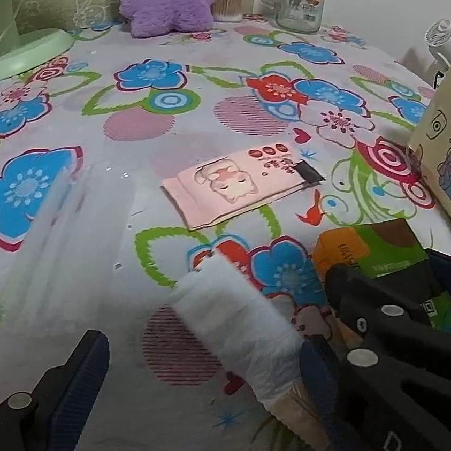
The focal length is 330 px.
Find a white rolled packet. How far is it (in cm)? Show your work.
Pixel: (242, 326)
Edges: (241, 378), (295, 328)
Apparent size = √((295 - 241)² + (378 - 328)²) = 74 px
Actual size ≈ 2.7 cm
Depth = focal length · actual size / apparent size = 330 · 2.7 / 74 = 12.0 cm
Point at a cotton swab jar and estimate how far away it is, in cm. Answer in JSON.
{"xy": [229, 2], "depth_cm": 41.3}
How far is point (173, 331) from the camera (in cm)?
13.5
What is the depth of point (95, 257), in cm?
15.7
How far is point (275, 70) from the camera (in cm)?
30.2
